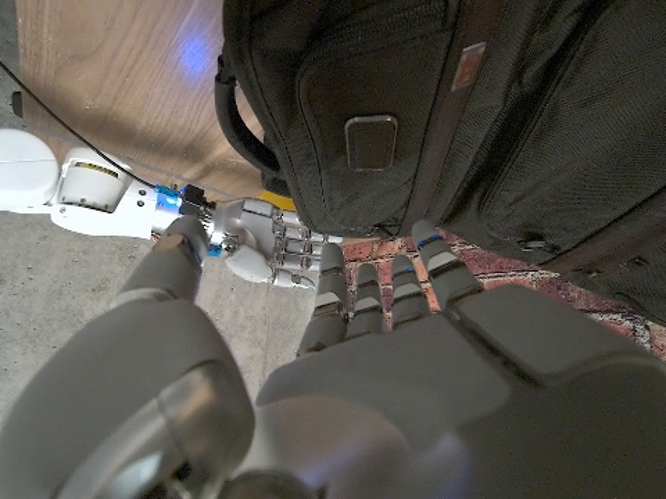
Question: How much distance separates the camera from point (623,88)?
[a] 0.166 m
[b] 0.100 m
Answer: [a]

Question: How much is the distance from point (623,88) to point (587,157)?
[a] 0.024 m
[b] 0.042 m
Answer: [b]

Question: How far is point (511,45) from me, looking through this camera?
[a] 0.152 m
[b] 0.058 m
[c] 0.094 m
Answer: [a]

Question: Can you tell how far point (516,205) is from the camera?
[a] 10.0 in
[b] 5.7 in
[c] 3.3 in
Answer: [a]

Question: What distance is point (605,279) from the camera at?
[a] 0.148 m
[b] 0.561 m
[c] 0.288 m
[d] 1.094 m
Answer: [c]

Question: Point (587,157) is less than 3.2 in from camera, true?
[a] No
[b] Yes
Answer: [a]

